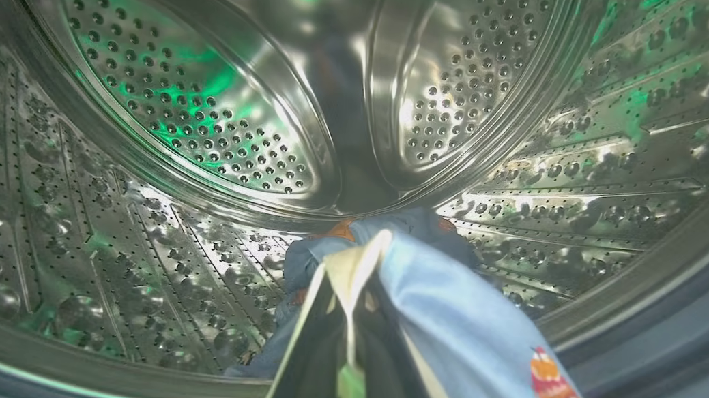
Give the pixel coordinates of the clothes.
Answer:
(469,324)

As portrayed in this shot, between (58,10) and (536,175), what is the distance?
0.473m

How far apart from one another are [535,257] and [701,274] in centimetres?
17.4

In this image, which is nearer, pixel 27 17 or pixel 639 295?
pixel 639 295

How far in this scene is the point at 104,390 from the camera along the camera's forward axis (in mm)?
141

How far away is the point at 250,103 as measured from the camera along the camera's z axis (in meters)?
0.360

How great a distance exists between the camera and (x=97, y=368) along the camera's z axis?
149 mm

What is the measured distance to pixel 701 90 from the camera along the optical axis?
222 millimetres

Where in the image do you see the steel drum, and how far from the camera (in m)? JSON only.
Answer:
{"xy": [197, 127], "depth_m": 0.379}

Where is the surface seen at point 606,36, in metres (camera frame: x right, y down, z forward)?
(0.226, -0.147, 0.297)

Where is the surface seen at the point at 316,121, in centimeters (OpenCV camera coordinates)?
(-4.2, -8.2, 36.4)

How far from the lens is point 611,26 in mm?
292

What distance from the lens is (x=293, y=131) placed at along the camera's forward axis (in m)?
0.378

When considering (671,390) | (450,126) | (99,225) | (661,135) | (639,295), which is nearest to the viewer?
(671,390)

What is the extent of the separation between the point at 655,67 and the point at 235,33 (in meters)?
0.350

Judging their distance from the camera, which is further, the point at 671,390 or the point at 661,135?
the point at 661,135

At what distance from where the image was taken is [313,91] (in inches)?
13.40

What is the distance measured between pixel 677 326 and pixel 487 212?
0.251 m

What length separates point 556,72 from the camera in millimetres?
348
